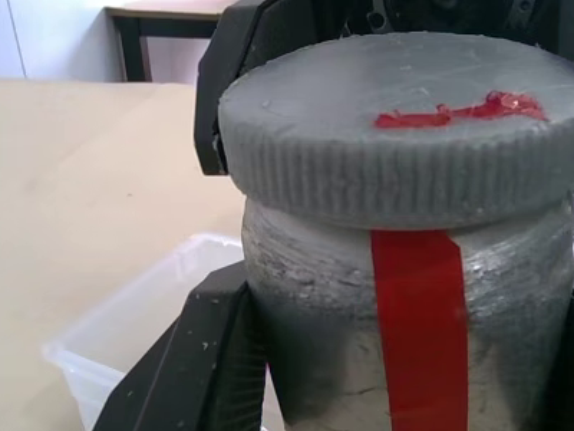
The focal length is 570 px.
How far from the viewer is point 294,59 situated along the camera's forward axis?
3.62 inches

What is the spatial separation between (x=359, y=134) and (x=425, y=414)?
35 mm

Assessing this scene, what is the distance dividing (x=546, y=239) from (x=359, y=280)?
2.3 centimetres

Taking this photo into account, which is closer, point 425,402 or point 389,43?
point 425,402

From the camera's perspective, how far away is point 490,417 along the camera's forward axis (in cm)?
6.9

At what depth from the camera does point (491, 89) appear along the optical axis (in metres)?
0.068

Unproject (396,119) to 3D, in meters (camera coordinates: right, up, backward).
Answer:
(0.012, 0.010, -0.062)

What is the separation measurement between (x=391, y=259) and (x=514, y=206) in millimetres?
15

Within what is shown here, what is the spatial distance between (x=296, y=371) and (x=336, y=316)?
0.049 ft

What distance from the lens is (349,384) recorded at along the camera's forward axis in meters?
0.070

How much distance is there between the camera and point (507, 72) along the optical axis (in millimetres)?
74

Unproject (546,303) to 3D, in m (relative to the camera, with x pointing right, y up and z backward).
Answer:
(0.032, -0.011, -0.066)

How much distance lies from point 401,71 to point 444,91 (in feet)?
0.039

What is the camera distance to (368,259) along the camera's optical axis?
6.3cm

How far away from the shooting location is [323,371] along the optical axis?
0.072 meters

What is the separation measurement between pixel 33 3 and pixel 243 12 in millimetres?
1077

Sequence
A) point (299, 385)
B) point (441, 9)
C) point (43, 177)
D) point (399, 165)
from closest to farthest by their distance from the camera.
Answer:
point (399, 165)
point (299, 385)
point (441, 9)
point (43, 177)

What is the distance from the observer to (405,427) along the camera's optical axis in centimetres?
6.9

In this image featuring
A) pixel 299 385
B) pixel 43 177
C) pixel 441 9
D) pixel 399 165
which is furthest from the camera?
pixel 43 177

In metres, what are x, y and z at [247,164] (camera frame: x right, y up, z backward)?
(-0.004, 0.006, -0.069)

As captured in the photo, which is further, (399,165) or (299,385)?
(299,385)

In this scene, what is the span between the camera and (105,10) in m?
1.249

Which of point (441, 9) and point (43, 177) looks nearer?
point (441, 9)
